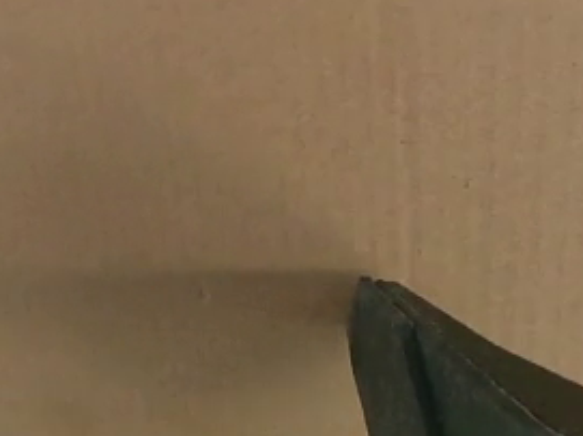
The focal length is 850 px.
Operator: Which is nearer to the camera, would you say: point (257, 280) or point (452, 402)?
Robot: Point (452, 402)
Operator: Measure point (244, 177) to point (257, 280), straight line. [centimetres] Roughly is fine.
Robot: 2 cm
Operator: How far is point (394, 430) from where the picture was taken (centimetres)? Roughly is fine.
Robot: 13 cm
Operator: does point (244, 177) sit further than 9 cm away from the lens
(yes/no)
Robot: Yes
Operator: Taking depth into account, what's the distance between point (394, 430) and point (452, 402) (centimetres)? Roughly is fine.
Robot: 3 cm
